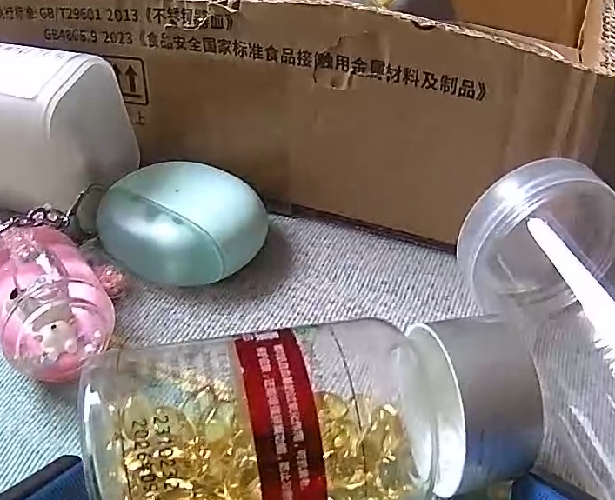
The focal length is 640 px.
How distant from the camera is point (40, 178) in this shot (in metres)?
0.21

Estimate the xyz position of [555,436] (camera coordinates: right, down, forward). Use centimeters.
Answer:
(6.7, 4.9, 16.0)

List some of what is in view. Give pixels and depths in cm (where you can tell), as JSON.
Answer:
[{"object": "box", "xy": [327, 104], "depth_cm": 20.4}, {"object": "mint green case", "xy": [179, 222], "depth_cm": 20.0}, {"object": "clear empty jar", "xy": [605, 313]}, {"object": "pink keychain bottle", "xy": [49, 309], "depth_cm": 16.0}]

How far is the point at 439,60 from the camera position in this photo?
181 millimetres

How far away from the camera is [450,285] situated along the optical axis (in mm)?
210

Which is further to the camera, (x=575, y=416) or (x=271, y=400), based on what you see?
(x=575, y=416)

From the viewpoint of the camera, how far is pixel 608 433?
15.3cm

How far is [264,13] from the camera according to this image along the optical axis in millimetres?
193

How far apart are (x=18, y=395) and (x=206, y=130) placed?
112 millimetres

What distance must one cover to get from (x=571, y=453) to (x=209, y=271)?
4.65 inches

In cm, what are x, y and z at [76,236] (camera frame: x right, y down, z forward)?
(-8.0, -0.6, 21.4)

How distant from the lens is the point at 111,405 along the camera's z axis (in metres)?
0.12

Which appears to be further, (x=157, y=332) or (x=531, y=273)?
(x=157, y=332)

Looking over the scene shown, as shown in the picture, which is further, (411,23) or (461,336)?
(411,23)

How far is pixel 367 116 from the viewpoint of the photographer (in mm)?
201

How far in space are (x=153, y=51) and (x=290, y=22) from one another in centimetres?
5.4

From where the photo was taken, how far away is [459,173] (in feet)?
0.66
